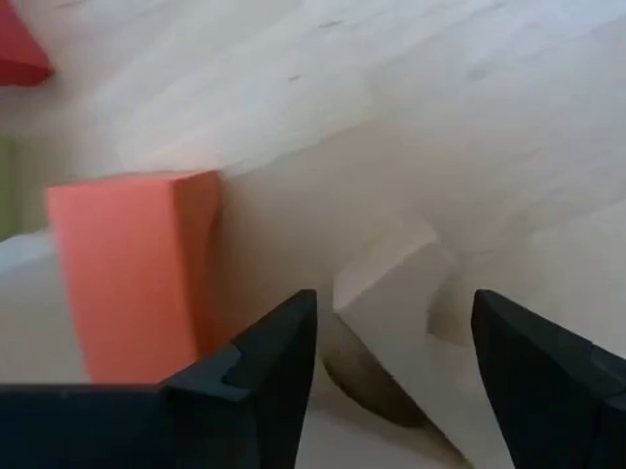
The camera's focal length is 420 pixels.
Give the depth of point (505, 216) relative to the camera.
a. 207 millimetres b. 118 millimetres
b
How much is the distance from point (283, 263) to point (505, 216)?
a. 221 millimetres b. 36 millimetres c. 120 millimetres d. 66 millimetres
d
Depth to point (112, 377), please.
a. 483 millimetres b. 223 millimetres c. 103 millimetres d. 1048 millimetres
c
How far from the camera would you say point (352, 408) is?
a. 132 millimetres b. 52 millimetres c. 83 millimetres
a
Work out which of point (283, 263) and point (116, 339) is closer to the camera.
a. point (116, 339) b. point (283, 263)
a
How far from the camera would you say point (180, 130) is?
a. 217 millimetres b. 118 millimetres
b
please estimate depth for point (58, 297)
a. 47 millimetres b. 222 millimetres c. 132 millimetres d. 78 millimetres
c
